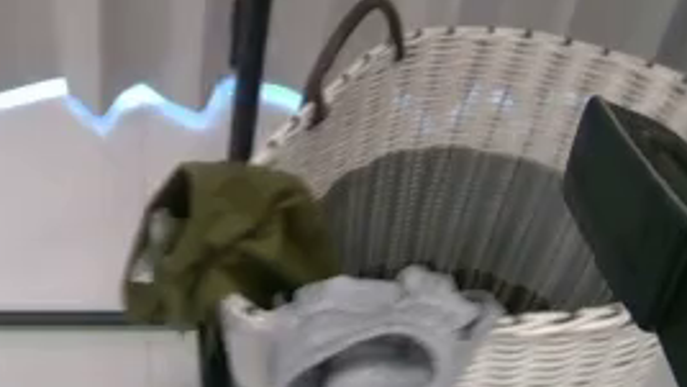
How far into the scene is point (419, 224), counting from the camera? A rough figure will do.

about 96 centimeters

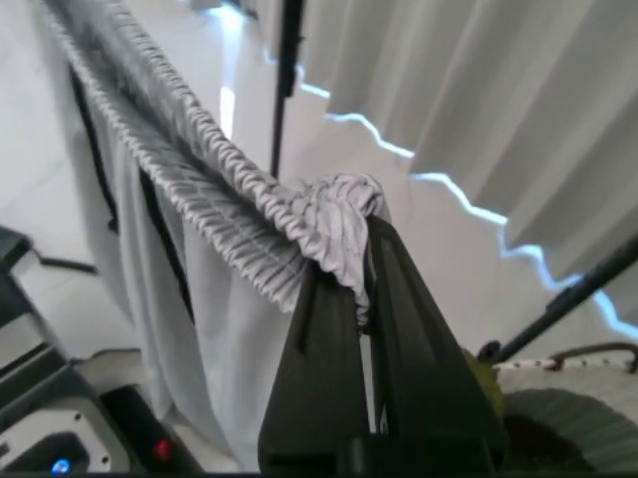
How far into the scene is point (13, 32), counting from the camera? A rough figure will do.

about 168 centimeters

